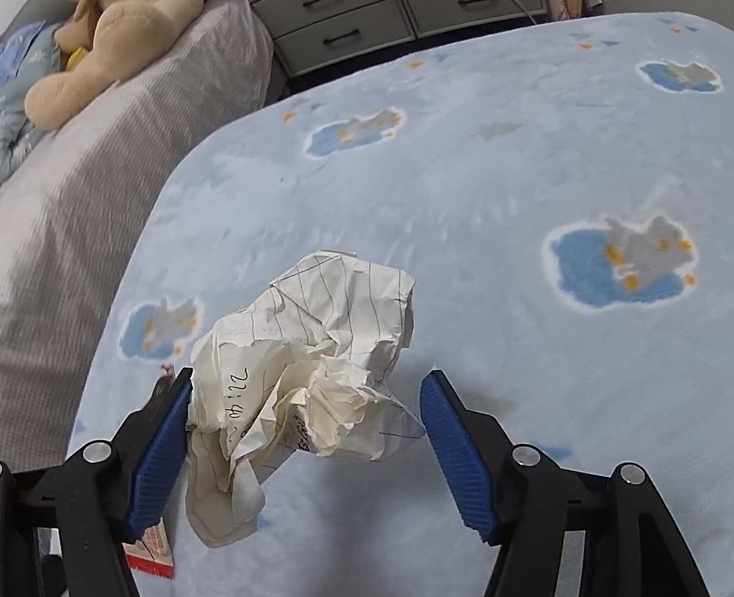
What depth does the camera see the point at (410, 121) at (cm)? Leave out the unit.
28
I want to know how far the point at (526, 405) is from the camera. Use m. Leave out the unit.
0.15
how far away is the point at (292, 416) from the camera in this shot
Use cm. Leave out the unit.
10
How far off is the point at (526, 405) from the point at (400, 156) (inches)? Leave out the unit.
7
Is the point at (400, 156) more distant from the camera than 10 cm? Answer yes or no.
Yes.
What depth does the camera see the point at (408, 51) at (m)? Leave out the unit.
1.15
